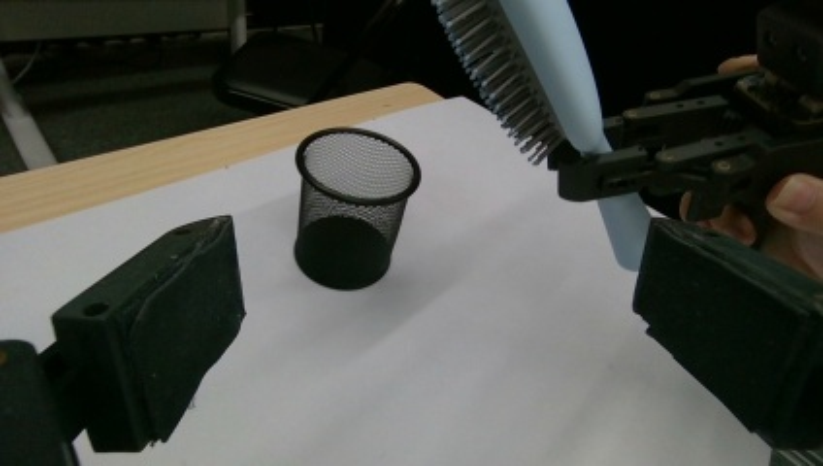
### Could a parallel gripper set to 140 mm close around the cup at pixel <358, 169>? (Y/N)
Y

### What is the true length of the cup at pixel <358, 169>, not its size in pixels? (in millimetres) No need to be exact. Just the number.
127

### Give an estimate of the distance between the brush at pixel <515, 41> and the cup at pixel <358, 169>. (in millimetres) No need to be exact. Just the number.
204

